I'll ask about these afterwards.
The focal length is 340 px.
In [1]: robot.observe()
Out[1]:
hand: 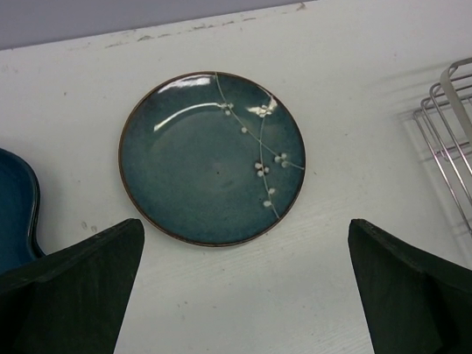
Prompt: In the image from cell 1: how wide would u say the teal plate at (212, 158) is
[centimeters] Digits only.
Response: 20.8

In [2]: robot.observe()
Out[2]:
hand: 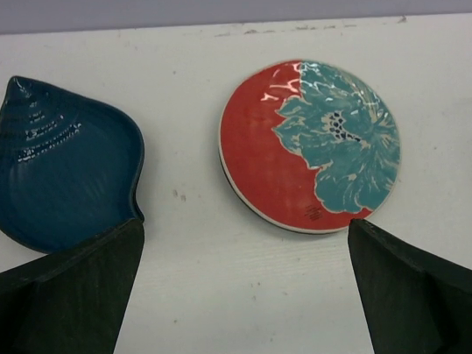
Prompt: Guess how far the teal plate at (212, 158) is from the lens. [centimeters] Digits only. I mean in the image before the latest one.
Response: 39.6

